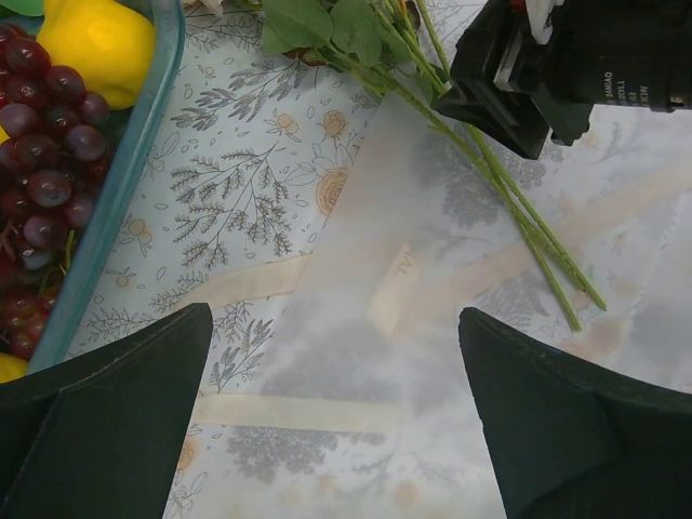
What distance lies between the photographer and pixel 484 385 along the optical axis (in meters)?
0.124

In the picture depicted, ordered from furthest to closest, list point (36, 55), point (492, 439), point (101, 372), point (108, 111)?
point (108, 111) > point (36, 55) > point (492, 439) > point (101, 372)

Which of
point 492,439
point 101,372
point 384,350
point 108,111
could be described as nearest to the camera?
point 101,372

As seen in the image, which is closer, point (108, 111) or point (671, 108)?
point (671, 108)

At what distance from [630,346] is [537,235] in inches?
5.11

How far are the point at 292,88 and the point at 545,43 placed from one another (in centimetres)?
20.2

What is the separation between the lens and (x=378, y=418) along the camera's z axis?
0.341 meters

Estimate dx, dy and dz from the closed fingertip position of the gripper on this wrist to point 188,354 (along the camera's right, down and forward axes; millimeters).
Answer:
(-44, 10, -21)

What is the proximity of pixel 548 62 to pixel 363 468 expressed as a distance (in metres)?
0.308

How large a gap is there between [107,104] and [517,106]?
243 mm

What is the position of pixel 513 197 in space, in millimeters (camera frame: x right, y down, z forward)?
(144, -54, 346)

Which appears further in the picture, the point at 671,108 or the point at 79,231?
the point at 79,231

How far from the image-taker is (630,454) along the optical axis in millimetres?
63

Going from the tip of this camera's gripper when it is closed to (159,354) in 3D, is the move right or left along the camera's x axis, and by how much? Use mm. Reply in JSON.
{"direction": "left", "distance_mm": 44}

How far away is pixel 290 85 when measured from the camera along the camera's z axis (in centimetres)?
32.7

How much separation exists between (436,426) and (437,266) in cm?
13.1

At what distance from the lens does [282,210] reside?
0.330 meters

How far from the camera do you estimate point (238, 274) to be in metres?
0.328

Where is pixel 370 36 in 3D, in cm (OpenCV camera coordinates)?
(2.3, -15.8, 29.3)

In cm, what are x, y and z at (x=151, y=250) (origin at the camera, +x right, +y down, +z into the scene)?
(-14.1, -1.0, 32.2)

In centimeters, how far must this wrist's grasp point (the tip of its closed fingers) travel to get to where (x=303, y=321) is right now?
18.8

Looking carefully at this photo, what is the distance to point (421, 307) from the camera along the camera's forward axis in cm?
34.1

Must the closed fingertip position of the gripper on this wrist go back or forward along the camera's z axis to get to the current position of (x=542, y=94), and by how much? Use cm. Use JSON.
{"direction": "forward", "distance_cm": 3.2}

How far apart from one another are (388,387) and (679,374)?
0.257m

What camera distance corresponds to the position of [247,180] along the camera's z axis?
32.6 cm

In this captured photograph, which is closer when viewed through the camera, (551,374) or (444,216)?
(551,374)

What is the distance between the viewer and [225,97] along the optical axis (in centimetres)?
32.3
